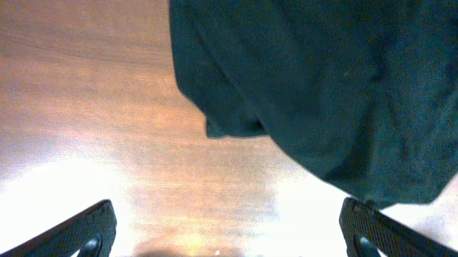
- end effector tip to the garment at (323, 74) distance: 313 mm.
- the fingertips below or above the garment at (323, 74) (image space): Below.
